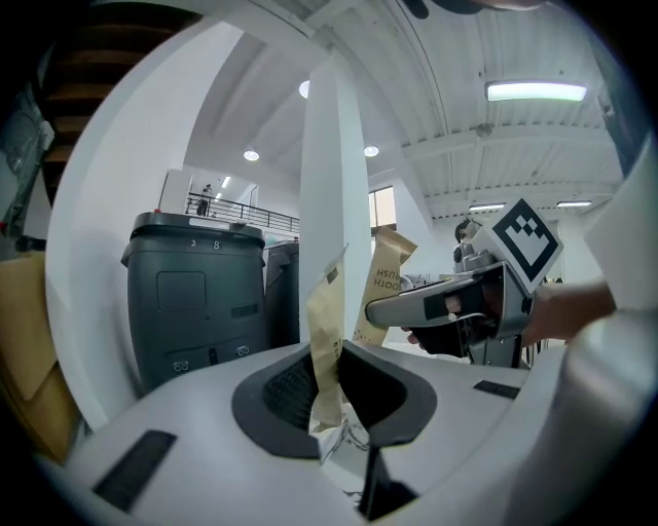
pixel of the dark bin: (196, 299)
